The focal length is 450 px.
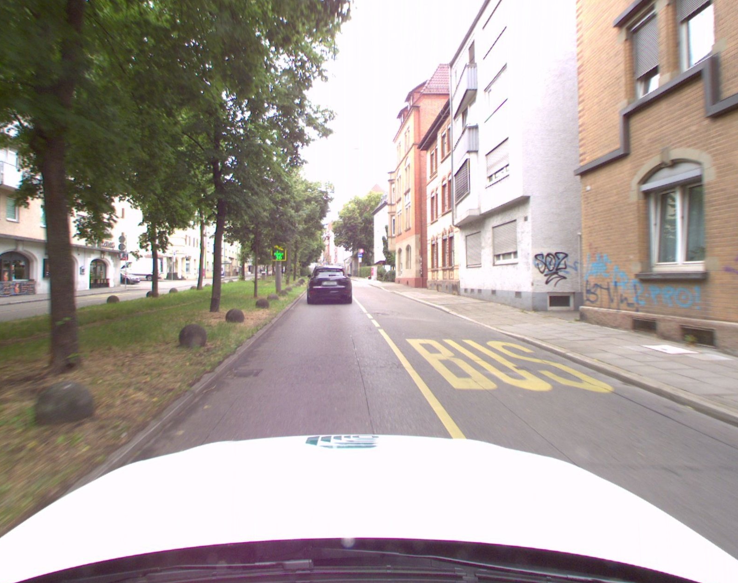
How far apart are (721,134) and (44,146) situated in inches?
411

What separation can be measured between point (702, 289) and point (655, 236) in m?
1.84

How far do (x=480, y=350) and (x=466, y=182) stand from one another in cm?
1363

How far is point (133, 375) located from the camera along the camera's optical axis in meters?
5.73

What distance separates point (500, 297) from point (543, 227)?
373 cm

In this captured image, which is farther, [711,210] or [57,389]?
[711,210]

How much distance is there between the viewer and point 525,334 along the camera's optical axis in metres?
10.4

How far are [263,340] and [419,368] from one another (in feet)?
13.2

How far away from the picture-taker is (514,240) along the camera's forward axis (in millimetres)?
16755

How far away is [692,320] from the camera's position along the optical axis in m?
8.63

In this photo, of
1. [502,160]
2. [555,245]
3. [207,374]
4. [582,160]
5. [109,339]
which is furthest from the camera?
[502,160]

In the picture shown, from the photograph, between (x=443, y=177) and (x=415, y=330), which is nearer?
(x=415, y=330)

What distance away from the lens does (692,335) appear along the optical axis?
8718 mm

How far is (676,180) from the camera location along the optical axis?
903 centimetres

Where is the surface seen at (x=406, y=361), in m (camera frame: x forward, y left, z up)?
(7.39, -0.57, -1.10)

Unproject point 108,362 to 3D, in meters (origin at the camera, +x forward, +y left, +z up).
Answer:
(6.20, 3.72, -1.00)

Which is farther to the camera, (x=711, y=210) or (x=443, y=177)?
(x=443, y=177)

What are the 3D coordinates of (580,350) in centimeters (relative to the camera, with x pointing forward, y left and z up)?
(837, -370, -101)

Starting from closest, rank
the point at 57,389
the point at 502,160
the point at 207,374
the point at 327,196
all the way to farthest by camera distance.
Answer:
1. the point at 57,389
2. the point at 207,374
3. the point at 502,160
4. the point at 327,196

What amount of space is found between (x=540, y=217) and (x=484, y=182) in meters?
4.08

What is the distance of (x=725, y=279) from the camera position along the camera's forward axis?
7982 millimetres

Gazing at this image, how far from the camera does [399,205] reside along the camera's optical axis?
41.9m

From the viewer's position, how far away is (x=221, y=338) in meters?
8.73
